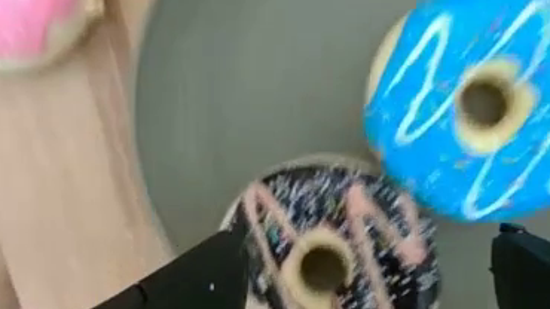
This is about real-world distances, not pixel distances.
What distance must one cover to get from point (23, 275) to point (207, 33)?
14.5cm

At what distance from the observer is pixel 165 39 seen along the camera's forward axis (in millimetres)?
196

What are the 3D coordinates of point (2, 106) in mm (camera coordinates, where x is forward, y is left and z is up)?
(230, 121, 22)

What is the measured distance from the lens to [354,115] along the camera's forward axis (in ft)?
0.609

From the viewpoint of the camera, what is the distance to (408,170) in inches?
6.02

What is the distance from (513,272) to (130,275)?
0.178 metres

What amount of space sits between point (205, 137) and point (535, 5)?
0.125 metres

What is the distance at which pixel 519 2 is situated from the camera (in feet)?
0.463

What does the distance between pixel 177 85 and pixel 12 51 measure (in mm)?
64

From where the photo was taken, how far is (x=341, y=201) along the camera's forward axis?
151 mm

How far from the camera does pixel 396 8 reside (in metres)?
0.178

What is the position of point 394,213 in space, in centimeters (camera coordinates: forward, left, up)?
(15.0, -3.8, -1.9)

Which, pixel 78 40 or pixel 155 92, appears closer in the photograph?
pixel 155 92

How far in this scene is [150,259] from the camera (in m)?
0.220

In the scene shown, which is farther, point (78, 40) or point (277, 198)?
point (78, 40)

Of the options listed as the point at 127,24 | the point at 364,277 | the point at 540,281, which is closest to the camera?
the point at 540,281

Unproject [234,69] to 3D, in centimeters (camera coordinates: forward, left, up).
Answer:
(19.2, 1.5, 3.3)

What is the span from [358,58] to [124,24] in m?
0.101

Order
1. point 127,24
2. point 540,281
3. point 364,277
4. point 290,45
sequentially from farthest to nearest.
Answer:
point 127,24
point 290,45
point 364,277
point 540,281

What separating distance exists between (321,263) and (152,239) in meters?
0.097

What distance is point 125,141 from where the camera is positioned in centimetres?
21.7

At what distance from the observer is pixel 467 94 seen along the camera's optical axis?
0.149m
